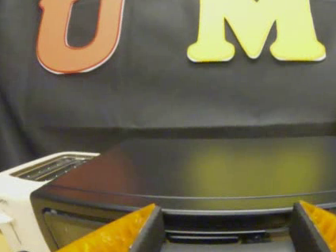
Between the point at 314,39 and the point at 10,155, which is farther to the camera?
the point at 10,155

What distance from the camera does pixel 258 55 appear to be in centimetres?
56.8

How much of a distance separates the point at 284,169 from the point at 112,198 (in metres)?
0.147

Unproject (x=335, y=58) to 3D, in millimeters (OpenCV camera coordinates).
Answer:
(405, -195, 522)

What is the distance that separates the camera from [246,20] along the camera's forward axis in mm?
572

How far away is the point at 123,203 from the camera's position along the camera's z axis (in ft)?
0.542

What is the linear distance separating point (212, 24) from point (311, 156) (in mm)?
481

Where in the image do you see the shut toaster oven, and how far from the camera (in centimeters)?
(234, 179), 19.8 centimeters

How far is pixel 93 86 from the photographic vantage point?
0.646m

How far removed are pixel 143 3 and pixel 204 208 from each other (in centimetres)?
63.9

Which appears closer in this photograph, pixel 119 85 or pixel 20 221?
pixel 20 221

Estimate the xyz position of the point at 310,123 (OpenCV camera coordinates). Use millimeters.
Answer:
(329, -6, 540)

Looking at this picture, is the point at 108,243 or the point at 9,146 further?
the point at 9,146

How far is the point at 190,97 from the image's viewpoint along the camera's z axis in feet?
1.969

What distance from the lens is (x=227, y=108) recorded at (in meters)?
0.582

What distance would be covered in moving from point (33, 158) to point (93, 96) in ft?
1.010

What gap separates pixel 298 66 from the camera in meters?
0.546

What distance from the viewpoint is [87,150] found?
0.657m
